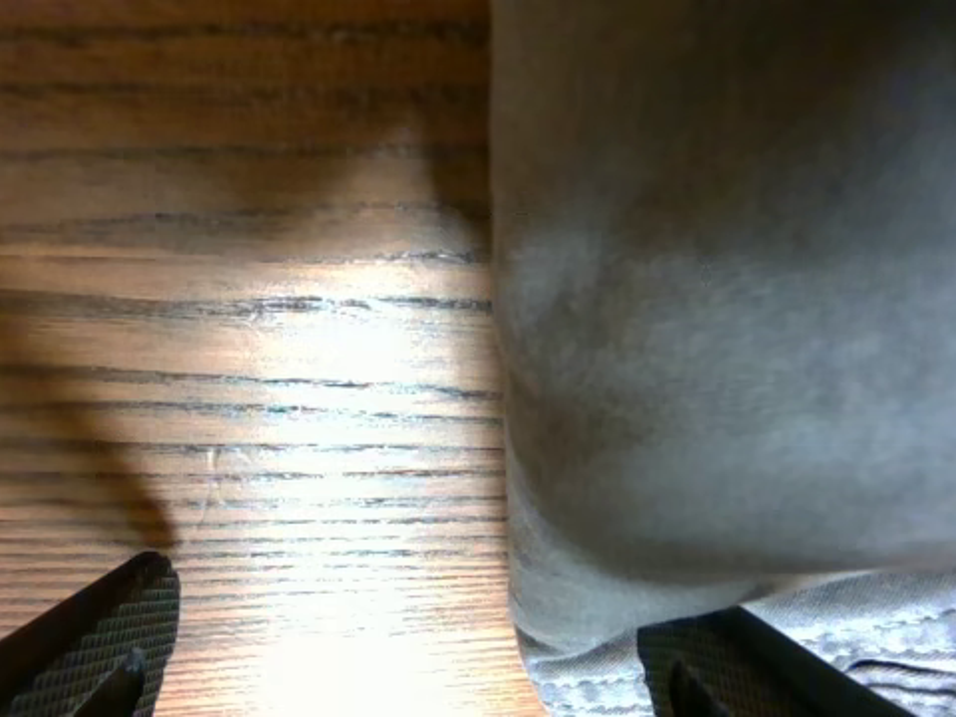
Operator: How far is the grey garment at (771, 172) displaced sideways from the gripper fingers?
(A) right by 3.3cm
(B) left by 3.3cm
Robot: A
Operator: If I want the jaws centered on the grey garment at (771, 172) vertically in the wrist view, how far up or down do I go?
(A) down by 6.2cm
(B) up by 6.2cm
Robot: B
